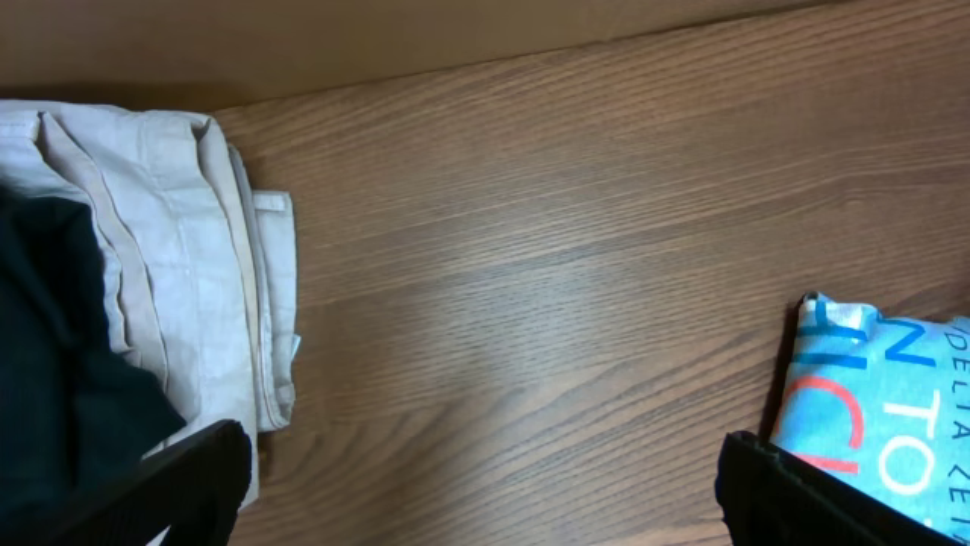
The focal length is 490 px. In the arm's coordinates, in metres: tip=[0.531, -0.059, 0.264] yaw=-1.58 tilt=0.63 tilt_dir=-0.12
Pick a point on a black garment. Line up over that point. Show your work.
Black garment: at (88, 414)
Going straight down, the gripper lands at: (455, 384)
Gap right in the image ≈ -0.185 m
Gap up in the image ≈ -0.012 m
Image right, in the arm's axes = (cos(yaw), sin(yaw)) = (cos(-1.58), sin(-1.58)) = (-0.009, -1.000)
Image up, in the arm's axes = (-sin(yaw), cos(yaw)) = (1.000, -0.009)
Move = gap right × image right + gap up × image up = -0.185 × (-0.009, -1.000) + (-0.012) × (1.000, -0.009) = (-0.010, 0.185) m
Target = tip + move = (0.531, -0.059) + (-0.010, 0.185) = (0.521, 0.126) m
Length of the move = √((-0.010)² + 0.185²) = 0.185 m
Lined up before moving (within 0.02 m)? 0.185 ≥ 0.02, so no
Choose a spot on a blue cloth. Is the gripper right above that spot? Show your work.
Blue cloth: at (873, 416)
Going straight down, the gripper lands at: (455, 384)
Gap right in the image ≈ 0.275 m
Gap up in the image ≈ -0.016 m
Image right, in the arm's axes = (cos(yaw), sin(yaw)) = (cos(-1.58), sin(-1.58)) = (-0.009, -1.000)
Image up, in the arm's axes = (-sin(yaw), cos(yaw)) = (1.000, -0.009)
Move = gap right × image right + gap up × image up = 0.275 × (-0.009, -1.000) + (-0.016) × (1.000, -0.009) = (-0.018, -0.275) m
Target = tip + move = (0.531, -0.059) + (-0.018, -0.275) = (0.513, -0.334) m
Length of the move = √((-0.018)² + (-0.275)²) = 0.276 m
Lined up (within 0.02 m)? 0.276 ≥ 0.02, so no
